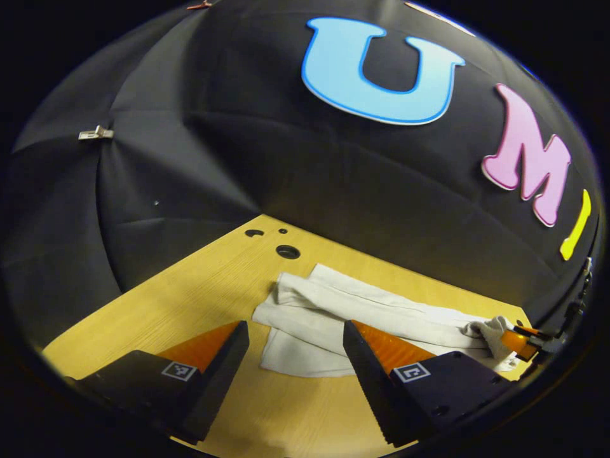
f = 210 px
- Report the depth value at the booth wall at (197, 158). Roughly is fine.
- The depth is 45 cm.
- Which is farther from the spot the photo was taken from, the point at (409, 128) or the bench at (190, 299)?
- The point at (409, 128) lies farther out.
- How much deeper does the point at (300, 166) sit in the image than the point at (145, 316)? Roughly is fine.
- It's 25 cm deeper.
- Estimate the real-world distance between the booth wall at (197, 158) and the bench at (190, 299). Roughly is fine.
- Straight line: 41 cm.
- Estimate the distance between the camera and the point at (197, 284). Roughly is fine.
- Looks like 27 cm.
